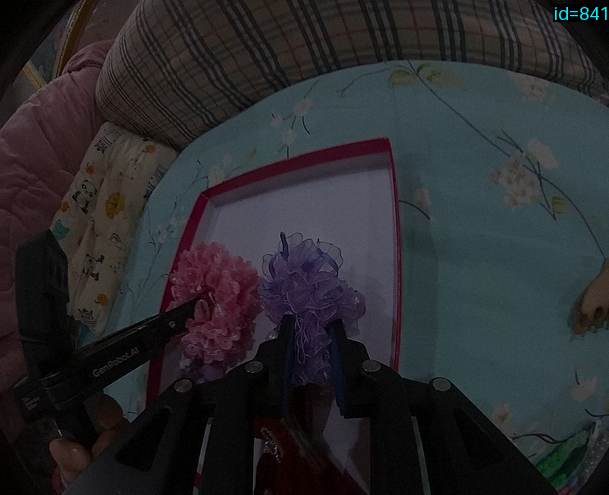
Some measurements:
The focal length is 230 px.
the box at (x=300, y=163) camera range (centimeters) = 19.3
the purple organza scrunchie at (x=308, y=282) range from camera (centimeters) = 12.4
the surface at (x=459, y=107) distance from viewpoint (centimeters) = 14.0
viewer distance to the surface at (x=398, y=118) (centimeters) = 16.6
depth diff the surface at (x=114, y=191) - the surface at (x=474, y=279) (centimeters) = 23.5
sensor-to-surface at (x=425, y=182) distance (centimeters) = 15.4
